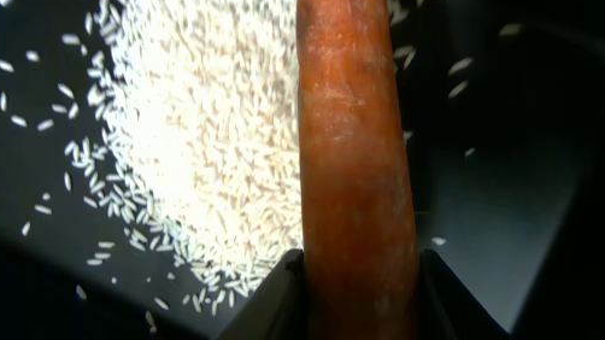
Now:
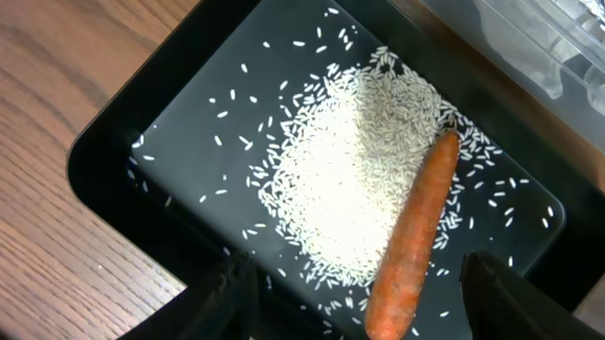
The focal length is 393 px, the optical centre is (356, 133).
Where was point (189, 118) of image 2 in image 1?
out of view
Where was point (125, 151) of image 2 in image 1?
out of view
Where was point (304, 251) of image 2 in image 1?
[180, 259]
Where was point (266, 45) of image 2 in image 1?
out of view
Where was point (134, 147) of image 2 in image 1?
out of view
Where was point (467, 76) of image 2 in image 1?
out of view
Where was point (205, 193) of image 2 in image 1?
[29, 219]
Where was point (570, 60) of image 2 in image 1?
out of view
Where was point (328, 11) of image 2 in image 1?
out of view
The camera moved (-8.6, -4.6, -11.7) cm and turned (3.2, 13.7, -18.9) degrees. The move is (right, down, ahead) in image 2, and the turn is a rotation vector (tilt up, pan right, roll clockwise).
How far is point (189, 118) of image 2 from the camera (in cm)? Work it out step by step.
In image 1: out of view, so can't triangulate
Depth ≈ 24.2 cm
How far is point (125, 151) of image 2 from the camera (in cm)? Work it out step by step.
In image 1: out of view, so can't triangulate
Depth ≈ 23.7 cm
